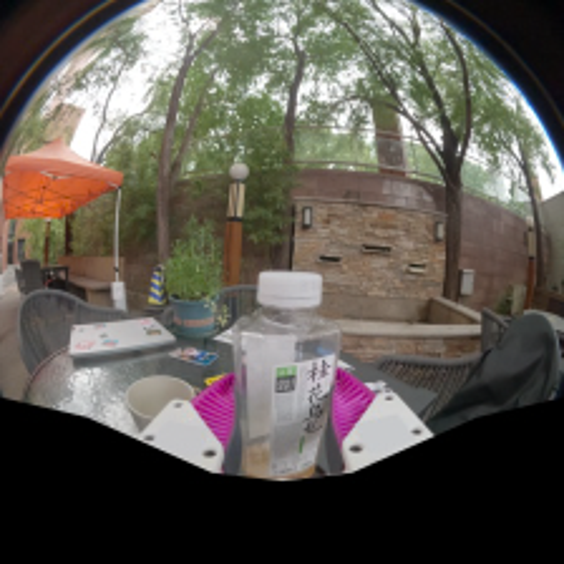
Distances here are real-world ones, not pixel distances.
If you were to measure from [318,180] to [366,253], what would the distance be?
1.399 m

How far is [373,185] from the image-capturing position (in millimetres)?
3095

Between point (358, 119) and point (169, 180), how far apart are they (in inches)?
131.87

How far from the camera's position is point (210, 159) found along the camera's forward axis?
9.484ft

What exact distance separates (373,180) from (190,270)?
3438 mm

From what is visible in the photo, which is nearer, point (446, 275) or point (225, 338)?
point (225, 338)

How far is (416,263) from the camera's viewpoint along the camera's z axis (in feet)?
9.779

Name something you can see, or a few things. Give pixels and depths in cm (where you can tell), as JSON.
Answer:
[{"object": "glass-topped patio table", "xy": [76, 383]}, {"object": "orange umbrella", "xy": [56, 182]}, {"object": "stone wall", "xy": [378, 253], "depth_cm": 311.4}, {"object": "clear plastic water bottle", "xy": [285, 378]}, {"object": "green plant", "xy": [195, 283], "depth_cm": 58.9}]

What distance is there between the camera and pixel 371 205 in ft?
10.069

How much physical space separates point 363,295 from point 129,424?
3.365 meters

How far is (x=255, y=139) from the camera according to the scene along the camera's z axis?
2746 mm

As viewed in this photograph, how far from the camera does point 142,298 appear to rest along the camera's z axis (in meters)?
3.493

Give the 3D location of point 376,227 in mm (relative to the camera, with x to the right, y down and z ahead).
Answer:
(1418, -807, 3082)

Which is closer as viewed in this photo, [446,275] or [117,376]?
[117,376]

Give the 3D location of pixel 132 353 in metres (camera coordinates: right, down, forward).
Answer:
(-0.370, 0.179, 0.421)

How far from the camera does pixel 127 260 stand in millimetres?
3323

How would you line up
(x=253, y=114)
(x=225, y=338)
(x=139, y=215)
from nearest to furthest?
(x=225, y=338), (x=253, y=114), (x=139, y=215)

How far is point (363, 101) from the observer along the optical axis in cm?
278.9
